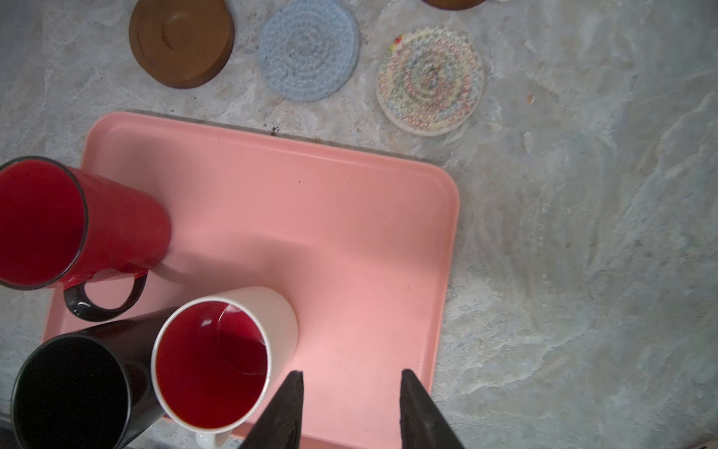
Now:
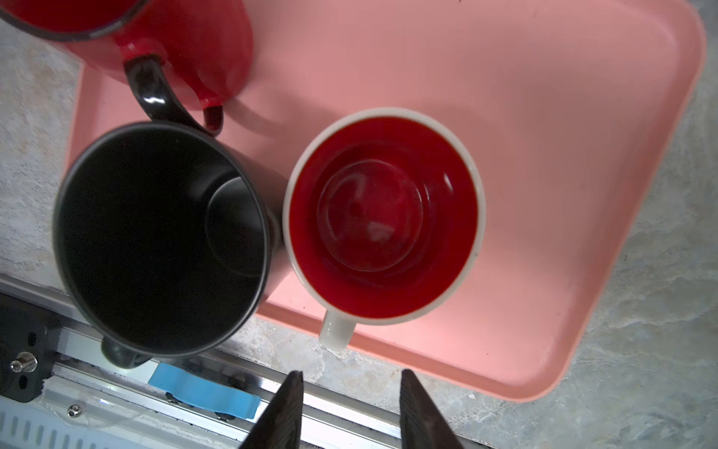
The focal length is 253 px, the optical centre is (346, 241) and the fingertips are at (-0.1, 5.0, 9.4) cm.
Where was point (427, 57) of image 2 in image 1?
[286, 219]
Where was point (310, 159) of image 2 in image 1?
[170, 327]
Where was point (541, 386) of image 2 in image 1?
out of view
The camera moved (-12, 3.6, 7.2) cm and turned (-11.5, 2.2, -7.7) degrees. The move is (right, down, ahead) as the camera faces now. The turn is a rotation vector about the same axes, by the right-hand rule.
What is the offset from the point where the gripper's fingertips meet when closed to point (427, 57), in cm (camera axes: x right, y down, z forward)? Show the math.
Match in image 1: (286, 219)
Lens distortion: small
Without the rotation = (286, 219) rotated by (11.5, -2.2, 7.7) degrees = (280, 157)
Disparity in x = 280 - 427 = -147 px
Pixels from centre = 280 - 346 = -66 px
Depth = (focal length * move right - pixels from centre * move ahead) / disparity = (253 * (-12) - (-66) * 7.2) / (-147) = (-3036 - (-475.2)) / (-147) = -2560.8 / (-147) = 17.4 cm
Right of the camera ~ 5.6 cm
Down from the camera ~ -11.9 cm
Offset = (right, down, depth) - fingertips = (5.6, -11.9, 17.4) - (-0.1, 5.0, 9.4) = (5.7, -16.9, 8.0) cm
Would closing now pinch that exact spot? no
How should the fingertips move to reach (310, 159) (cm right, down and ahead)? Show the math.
Match in image 1: (170, 327)
Lens distortion: small
Without the rotation = (170, 327) rotated by (11.5, -2.2, 7.7) degrees = (156, 251)
Disparity in x = 156 - 310 = -154 px
Pixels from centre = 156 - 346 = -190 px
Depth = (focal length * move right - pixels from centre * move ahead) / disparity = (253 * (-12) - (-190) * 7.2) / (-154) = (-3036 - (-1368)) / (-154) = -1668 / (-154) = 10.8 cm
Right of the camera ~ -1.5 cm
Down from the camera ~ -3.2 cm
Offset = (right, down, depth) - fingertips = (-1.5, -3.2, 10.8) - (-0.1, 5.0, 9.4) = (-1.4, -8.2, 1.4) cm
Would closing now pinch that exact spot? no
